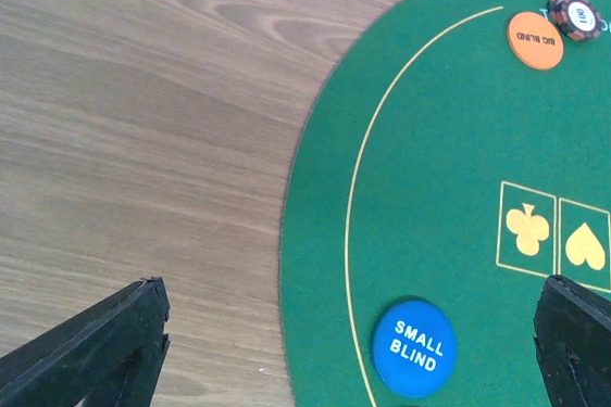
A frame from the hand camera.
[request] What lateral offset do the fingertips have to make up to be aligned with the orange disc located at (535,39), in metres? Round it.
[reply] Right 0.14 m.
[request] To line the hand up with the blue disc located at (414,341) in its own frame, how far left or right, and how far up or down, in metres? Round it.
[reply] Right 0.04 m; down 0.12 m.
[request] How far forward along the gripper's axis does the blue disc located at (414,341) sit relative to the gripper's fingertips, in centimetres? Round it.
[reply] Roughly 9 cm.
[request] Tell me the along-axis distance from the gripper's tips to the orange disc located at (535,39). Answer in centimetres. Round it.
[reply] Roughly 26 cm.
